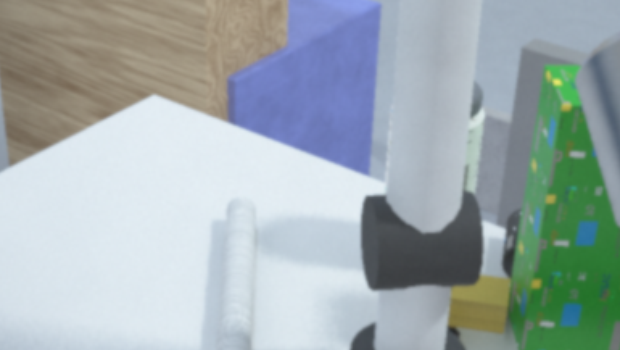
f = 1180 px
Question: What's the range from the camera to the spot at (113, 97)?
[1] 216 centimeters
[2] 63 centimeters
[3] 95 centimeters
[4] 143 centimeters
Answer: 1

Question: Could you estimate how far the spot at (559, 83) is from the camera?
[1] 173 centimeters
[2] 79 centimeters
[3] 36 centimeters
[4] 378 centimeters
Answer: 2

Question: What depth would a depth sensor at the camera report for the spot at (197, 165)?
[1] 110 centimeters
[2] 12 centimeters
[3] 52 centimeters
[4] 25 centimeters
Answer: 1

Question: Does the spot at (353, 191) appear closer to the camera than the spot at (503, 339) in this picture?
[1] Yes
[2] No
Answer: 2

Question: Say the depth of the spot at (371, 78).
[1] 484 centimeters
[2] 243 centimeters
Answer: 2

